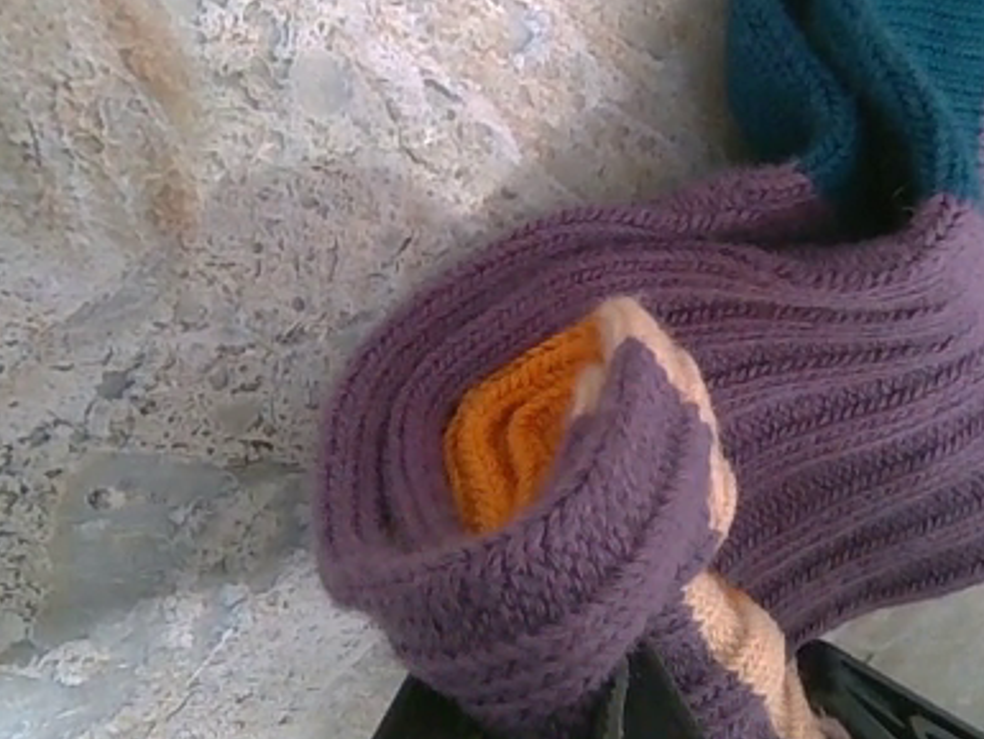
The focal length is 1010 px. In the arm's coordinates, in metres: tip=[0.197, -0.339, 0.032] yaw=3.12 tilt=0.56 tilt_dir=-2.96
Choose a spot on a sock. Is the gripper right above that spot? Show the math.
Sock: pixel (584, 530)
Going straight down, the gripper lands at: (421, 527)
Gap right in the picture ≈ -0.002 m
Gap up in the picture ≈ 0.021 m
Picture right, in the arm's axes = (cos(yaw), sin(yaw)) = (cos(3.12), sin(3.12)) = (-1.000, 0.022)
Picture up, in the arm's axes = (-sin(yaw), cos(yaw)) = (-0.022, -1.000)
Move = gap right × picture right + gap up × picture up = -0.002 × (-1.000, 0.022) + 0.021 × (-0.022, -1.000) = (0.002, -0.021) m
Goal = tip + move = (0.197, -0.339) + (0.002, -0.021) = (0.199, -0.360) m
Distance to move = √(0.002² + (-0.021)²) = 0.021 m
Lined up (within 0.02 m)? 0.021 ≥ 0.02, so no
